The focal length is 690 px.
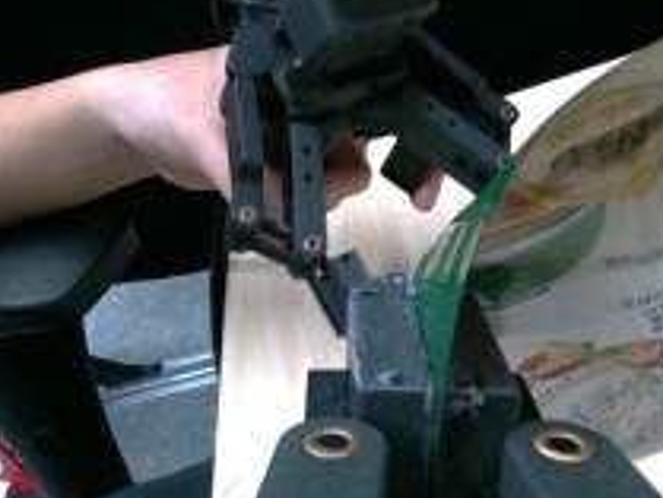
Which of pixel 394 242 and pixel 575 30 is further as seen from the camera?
pixel 575 30

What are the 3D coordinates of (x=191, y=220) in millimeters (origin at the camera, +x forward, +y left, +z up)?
(1258, 252, 51)

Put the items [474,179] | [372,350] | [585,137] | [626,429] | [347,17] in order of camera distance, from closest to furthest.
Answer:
[372,350], [585,137], [626,429], [347,17], [474,179]

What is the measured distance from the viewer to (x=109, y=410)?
133.3 cm

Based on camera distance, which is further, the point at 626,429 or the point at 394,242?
the point at 394,242

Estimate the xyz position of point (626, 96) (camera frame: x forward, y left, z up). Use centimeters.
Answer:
(10.0, -4.3, 2.2)

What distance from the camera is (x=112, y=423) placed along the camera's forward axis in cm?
130.0

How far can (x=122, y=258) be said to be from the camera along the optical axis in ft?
1.214

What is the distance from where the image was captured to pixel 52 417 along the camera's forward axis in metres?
0.425

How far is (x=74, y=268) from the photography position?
34.6cm

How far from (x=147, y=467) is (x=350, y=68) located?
1118 mm

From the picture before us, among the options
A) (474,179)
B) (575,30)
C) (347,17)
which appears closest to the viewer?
(347,17)

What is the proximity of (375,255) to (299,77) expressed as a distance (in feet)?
0.547

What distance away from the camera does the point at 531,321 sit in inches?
6.32

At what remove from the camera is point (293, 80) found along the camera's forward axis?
23.1 cm

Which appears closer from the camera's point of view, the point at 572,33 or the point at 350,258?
the point at 350,258

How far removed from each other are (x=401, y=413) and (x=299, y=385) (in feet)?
0.810

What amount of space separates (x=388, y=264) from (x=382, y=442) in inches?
11.97

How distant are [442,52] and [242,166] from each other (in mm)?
89

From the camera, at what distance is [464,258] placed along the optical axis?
8.8cm

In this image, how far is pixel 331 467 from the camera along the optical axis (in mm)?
65

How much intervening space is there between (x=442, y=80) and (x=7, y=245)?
0.244m

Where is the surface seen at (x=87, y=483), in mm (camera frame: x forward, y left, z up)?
(466, 167, -161)
